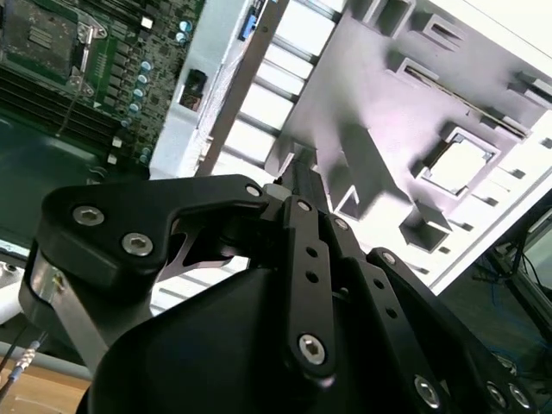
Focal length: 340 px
The spot at (391, 210) is at a depth of 22.6cm.
Between the spot at (239, 291) and the spot at (325, 24), the one closer to the camera is the spot at (239, 291).
Between the spot at (422, 293) and the spot at (207, 62), the one more in the foreground is the spot at (422, 293).
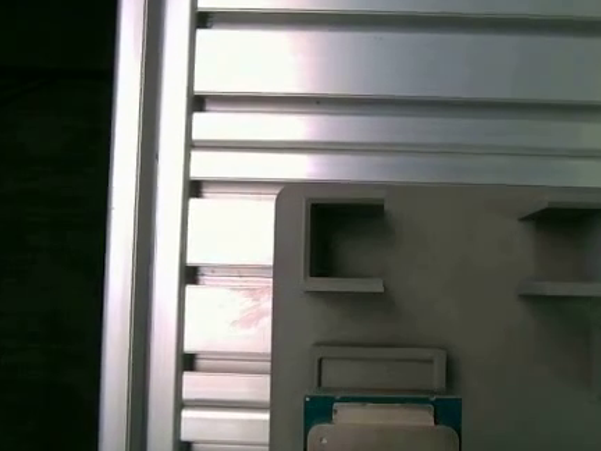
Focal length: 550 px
The spot at (383, 78) is at a depth of 25.6cm.
Between the spot at (29, 309) and the spot at (534, 130), the one closer to the camera is the spot at (534, 130).
Between the spot at (50, 123) and the spot at (436, 32), the one more in the foreground is the spot at (436, 32).
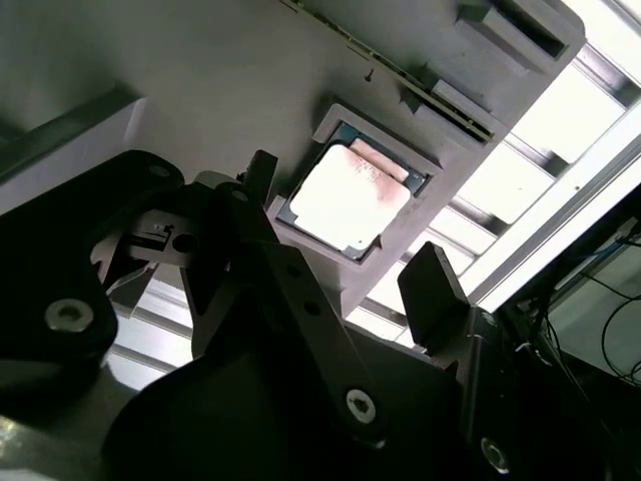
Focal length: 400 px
The spot at (92, 308) is at a depth of 6.4cm.
Between the spot at (284, 16) and the spot at (251, 146), the one closer to the camera is the spot at (284, 16).
Between the spot at (316, 265) and the spot at (204, 49), the one more in the foreground is the spot at (204, 49).
